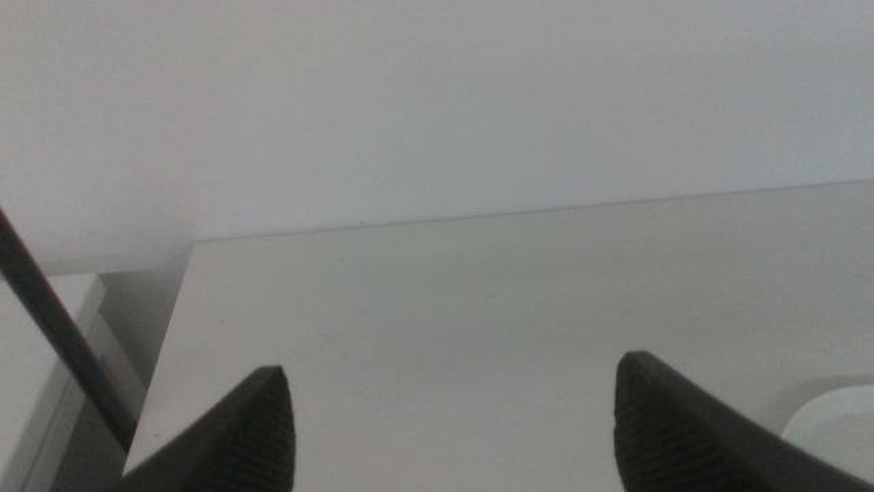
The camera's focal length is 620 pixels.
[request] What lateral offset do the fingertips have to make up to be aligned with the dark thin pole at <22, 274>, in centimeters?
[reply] Left by 24.0 cm.
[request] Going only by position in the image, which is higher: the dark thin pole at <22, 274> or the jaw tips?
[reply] The dark thin pole at <22, 274>.
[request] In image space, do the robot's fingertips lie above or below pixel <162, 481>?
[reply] Above.
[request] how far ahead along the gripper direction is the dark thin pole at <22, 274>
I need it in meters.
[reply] 0.226 m.
